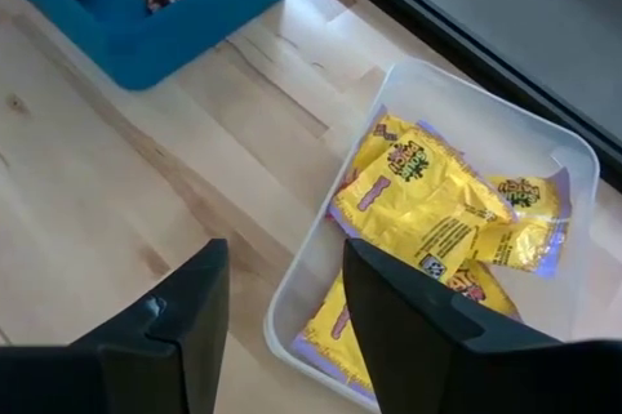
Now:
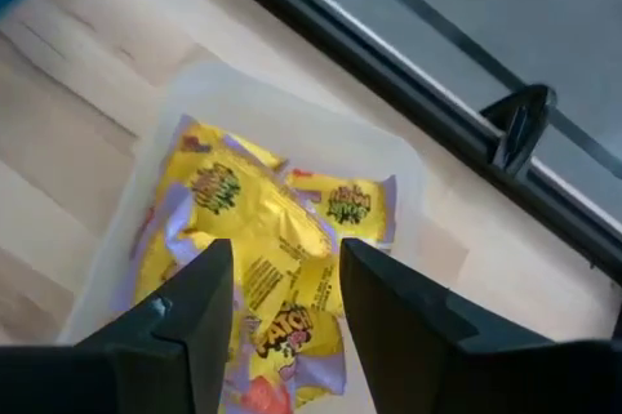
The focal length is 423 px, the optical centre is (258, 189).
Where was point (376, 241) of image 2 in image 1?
[550, 218]
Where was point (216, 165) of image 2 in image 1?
[410, 142]
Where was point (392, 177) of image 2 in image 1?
[563, 169]
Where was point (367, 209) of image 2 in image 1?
[537, 196]
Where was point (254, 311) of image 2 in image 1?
[441, 259]
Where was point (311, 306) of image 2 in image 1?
[493, 261]
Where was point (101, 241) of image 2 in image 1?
[298, 201]
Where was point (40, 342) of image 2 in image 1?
[247, 270]
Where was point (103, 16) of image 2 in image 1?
[305, 40]
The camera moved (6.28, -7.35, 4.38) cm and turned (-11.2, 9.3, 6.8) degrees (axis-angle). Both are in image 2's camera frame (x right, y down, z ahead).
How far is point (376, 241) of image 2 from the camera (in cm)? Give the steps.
Same point in image 1: (550, 218)
Lens distortion: small
Corrected for the turn = (550, 218) rotated by (11.2, -9.3, -6.8) degrees = (458, 108)
Shift in y = 108 - 241 = -133 px
Pixels from centre = 108 - 189 = -81 px
Depth = (focal length · move down - pixels from centre · move ahead) / shift = (423 · (-7.35) - (-81) · 4.38) / (-133) = (-3109.05 - (-354.78)) / (-133) = -2754.27 / (-133) = 20.7 cm
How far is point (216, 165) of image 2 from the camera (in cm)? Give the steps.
Same point in image 1: (410, 142)
Lens distortion: small
Corrected for the turn = (410, 142) rotated by (11.2, -9.3, -6.8) degrees = (330, 45)
Shift in y = 45 - 165 = -120 px
Pixels from centre = 45 - 189 = -144 px
Depth = (focal length · move down - pixels from centre · move ahead) / shift = (423 · (-7.35) - (-144) · 4.38) / (-120) = (-3109.05 - (-630.72)) / (-120) = -2478.33 / (-120) = 20.7 cm
